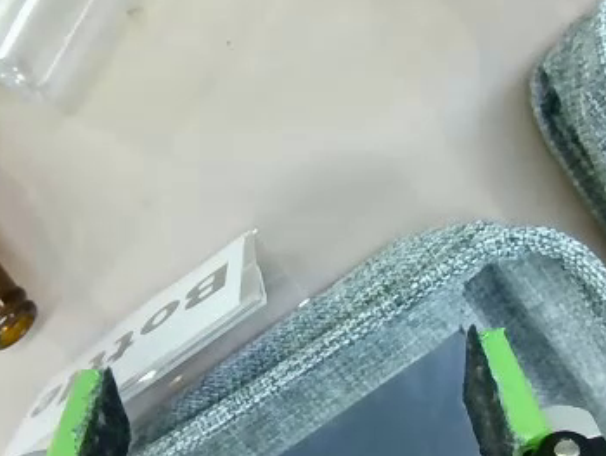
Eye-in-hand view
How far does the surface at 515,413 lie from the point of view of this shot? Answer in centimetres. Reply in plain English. In camera coordinates, the surface at 515,413 has a depth of 10.8 cm.
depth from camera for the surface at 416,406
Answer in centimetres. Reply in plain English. The camera sees the surface at 416,406 at a depth of 23.7 cm.
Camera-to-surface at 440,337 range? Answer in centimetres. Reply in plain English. The depth of the surface at 440,337 is 23.6 cm.
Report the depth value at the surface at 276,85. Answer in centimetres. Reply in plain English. The estimated depth of the surface at 276,85 from the camera is 25.4 cm.
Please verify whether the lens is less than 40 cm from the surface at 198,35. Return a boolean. true
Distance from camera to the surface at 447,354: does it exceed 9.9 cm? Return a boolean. true
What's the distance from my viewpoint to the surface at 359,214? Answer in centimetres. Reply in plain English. The surface at 359,214 is at a depth of 24.8 cm.
